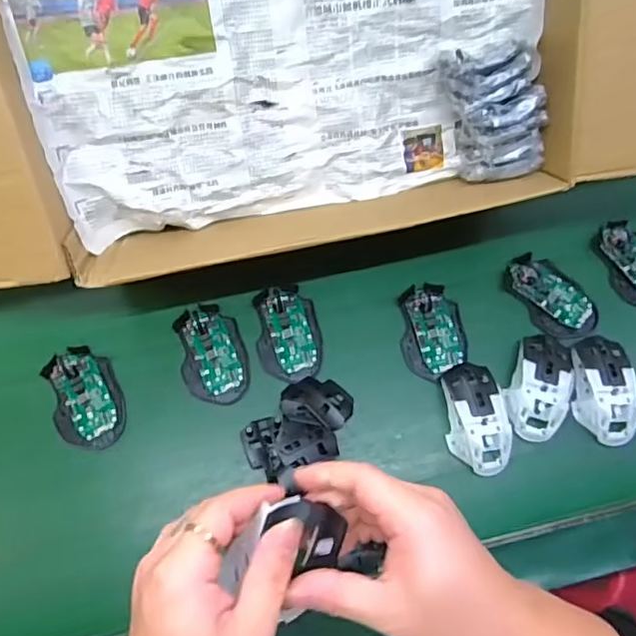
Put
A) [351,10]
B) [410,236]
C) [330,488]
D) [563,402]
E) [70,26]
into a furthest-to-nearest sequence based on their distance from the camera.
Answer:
[410,236] → [563,402] → [351,10] → [70,26] → [330,488]

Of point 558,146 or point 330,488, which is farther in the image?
point 558,146

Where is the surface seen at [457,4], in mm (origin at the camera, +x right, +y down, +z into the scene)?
(141, -317, 553)

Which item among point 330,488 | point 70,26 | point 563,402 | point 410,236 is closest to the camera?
point 330,488

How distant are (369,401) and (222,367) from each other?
169 mm

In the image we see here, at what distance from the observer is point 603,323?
65.5 cm

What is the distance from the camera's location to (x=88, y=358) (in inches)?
24.33

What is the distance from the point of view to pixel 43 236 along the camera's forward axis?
48.5 centimetres

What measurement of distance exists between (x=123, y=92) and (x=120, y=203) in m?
0.107

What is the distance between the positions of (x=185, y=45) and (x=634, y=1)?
405mm

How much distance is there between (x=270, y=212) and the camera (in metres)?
0.618

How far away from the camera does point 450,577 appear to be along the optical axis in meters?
0.302

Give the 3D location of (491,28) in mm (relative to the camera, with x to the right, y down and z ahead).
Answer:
(177, -297, 562)

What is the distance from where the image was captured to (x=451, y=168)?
0.618m

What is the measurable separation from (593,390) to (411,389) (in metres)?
0.191

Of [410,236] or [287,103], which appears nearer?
[287,103]

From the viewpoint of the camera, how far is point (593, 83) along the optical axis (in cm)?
50.8

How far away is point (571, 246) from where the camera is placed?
2.246 feet

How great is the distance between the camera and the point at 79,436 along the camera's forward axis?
0.600 m

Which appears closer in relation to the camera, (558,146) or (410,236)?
(558,146)

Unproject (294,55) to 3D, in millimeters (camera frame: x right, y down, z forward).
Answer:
(-24, -263, 547)

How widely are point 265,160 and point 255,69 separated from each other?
89mm

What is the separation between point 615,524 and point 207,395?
44.8cm
